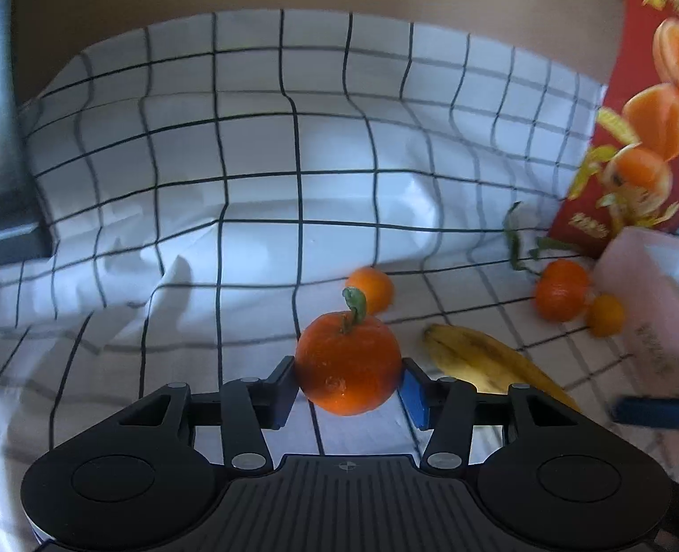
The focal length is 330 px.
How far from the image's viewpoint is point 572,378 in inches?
6.98

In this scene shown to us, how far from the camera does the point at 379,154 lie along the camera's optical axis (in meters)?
0.199

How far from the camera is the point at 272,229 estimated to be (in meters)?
0.191

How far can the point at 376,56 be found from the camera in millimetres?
205

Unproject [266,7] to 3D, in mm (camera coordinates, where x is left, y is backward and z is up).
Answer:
(50, -167, 183)

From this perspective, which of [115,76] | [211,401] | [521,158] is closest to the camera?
[211,401]

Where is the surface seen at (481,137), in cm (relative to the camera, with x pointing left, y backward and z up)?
(-12.6, -26.1, 12.5)

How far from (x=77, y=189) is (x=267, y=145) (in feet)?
0.457

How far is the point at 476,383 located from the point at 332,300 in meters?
0.102

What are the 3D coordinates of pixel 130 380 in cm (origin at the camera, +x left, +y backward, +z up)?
(11.1, -14.4, -5.4)

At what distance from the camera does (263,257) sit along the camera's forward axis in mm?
189

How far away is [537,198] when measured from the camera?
0.269 metres

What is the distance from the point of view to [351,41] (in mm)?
194

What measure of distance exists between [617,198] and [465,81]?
0.174 meters

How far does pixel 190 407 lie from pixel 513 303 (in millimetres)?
220

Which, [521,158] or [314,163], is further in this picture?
[521,158]

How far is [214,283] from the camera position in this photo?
0.185 metres

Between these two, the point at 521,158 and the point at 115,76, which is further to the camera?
the point at 521,158

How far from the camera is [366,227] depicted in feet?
0.669

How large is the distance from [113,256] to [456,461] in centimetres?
21.3

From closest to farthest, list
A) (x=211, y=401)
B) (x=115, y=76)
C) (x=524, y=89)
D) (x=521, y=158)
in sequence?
(x=211, y=401), (x=115, y=76), (x=524, y=89), (x=521, y=158)

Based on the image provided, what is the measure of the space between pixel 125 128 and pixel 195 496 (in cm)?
20.7

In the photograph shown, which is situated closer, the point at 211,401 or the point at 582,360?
the point at 211,401
